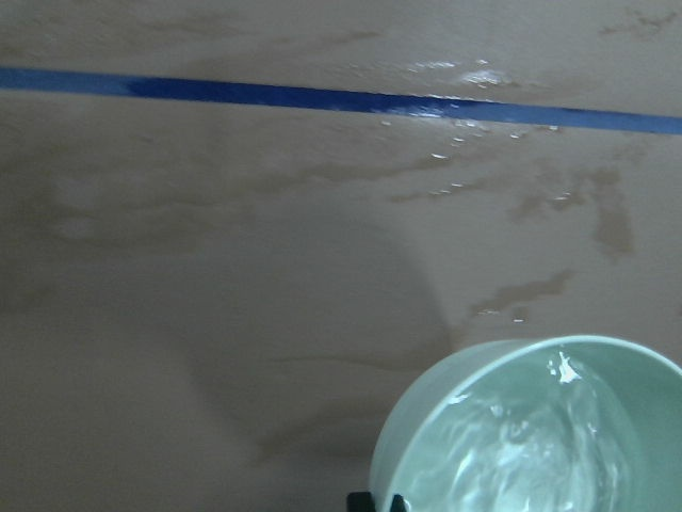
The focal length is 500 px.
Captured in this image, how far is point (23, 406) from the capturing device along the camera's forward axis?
0.701ft

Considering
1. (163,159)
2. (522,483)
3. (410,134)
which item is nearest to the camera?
(522,483)

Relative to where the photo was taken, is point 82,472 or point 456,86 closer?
point 82,472

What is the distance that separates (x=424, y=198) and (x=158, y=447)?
17.2 centimetres

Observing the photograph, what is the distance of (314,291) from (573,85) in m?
0.178

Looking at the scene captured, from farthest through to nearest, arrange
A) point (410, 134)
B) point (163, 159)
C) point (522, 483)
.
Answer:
point (410, 134), point (163, 159), point (522, 483)

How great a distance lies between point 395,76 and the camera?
0.248 m

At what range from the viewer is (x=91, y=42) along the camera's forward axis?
22.1 cm

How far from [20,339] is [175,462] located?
86 millimetres

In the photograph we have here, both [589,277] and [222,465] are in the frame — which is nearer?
[222,465]

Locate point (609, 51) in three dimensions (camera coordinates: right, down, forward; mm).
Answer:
(147, -114, 271)

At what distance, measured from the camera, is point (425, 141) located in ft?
0.820

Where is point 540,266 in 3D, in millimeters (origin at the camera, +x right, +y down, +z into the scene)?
(105, 4, 261)

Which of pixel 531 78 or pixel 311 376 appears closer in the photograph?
pixel 311 376

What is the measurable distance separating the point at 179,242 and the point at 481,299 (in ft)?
0.495

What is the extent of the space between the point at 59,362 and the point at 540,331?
9.16 inches

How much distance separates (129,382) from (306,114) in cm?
14.8

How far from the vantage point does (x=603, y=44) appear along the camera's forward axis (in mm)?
270

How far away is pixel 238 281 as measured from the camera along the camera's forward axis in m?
0.231

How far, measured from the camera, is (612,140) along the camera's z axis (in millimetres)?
270

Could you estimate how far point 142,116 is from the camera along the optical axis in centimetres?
22.4

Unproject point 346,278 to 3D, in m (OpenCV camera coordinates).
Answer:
(0.003, 0.010, 0.241)

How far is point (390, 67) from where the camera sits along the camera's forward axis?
24.7 cm
